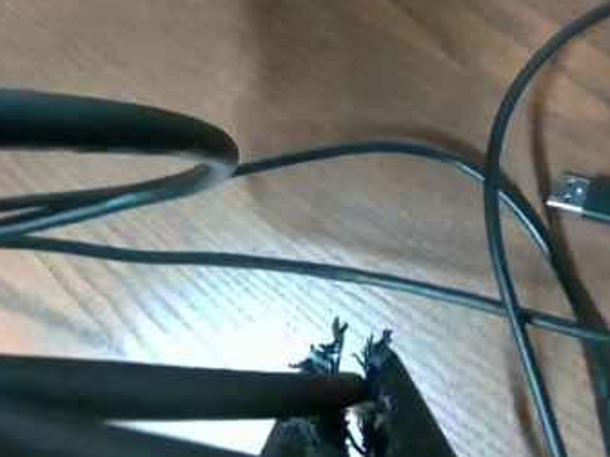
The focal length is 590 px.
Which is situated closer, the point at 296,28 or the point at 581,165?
the point at 581,165

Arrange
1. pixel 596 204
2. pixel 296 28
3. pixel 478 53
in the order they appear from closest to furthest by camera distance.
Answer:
pixel 596 204, pixel 478 53, pixel 296 28

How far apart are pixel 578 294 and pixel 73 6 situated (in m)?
0.269

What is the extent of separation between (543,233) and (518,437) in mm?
74

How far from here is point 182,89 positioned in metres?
0.270

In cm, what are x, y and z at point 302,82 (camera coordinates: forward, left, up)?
(25.0, 0.1, 6.3)

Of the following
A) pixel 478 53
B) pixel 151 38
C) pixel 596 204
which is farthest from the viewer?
pixel 151 38

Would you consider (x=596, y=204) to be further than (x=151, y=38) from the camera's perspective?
No

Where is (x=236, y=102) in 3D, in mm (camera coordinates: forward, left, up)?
(260, 30, 56)

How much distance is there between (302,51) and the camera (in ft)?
0.825

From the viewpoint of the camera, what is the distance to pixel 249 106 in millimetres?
258

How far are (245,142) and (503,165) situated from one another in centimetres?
10.8

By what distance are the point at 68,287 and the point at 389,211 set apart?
15.6cm

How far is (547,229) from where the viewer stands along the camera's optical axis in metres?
0.212

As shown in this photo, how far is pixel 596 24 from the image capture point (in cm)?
21.1

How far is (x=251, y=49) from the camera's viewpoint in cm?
26.0

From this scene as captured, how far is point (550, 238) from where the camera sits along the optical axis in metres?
0.211

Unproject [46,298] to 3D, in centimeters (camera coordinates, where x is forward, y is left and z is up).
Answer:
(28.6, 12.2, -3.3)

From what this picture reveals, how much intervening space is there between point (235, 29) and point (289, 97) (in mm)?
43

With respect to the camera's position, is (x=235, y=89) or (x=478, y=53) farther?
(x=235, y=89)

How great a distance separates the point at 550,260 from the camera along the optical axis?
20.9 centimetres

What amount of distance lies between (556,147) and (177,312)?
17.0 cm

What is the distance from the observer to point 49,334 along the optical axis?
0.929 feet
